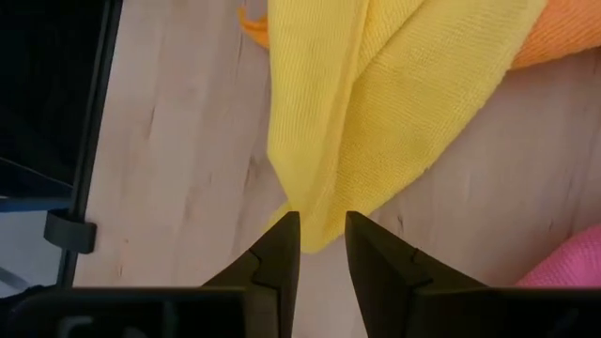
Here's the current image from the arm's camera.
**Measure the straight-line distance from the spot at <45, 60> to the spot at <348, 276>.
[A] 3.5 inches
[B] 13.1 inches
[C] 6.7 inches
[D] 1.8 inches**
B

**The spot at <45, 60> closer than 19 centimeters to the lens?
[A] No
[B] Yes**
A

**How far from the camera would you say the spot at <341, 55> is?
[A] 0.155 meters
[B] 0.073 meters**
A

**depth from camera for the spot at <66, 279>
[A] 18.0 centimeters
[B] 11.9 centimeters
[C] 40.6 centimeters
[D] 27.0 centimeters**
D

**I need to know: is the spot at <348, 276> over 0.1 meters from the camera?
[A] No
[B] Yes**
B

